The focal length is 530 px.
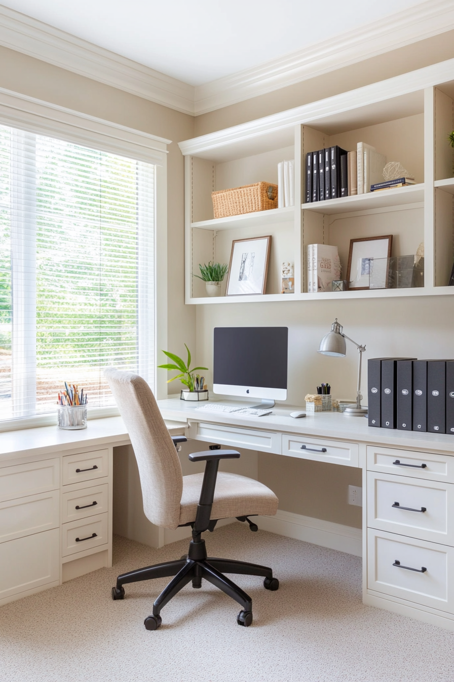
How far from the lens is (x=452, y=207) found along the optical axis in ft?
8.10

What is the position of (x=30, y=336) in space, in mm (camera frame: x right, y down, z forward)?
(-1027, -22, 2764)

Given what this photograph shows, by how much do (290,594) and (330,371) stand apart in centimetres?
116

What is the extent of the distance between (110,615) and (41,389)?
3.92 ft

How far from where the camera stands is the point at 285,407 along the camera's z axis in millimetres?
2967

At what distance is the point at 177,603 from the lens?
7.64 ft

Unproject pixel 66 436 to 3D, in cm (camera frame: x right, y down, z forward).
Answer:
(-78, 47, 259)

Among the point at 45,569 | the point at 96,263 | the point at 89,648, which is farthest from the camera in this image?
the point at 96,263

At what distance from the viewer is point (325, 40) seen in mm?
2814

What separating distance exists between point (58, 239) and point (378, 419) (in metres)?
1.91

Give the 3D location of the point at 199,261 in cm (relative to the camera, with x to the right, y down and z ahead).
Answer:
(-18, -53, 351)

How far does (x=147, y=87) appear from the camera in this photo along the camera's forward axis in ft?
10.6

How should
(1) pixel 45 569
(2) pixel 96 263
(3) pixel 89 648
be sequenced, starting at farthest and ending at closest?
(2) pixel 96 263 > (1) pixel 45 569 > (3) pixel 89 648

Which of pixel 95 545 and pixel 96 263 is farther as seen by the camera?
pixel 96 263

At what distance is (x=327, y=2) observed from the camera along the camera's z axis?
2484 millimetres

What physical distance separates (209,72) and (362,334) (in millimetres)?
1846

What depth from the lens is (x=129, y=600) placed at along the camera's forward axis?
2.33m

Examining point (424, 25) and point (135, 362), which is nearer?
point (424, 25)

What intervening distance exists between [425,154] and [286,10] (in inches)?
39.5

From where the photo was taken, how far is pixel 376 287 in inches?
101

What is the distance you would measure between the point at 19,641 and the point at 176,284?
2.16 m

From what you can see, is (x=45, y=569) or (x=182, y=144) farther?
(x=182, y=144)

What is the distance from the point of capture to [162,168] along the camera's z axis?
338 cm
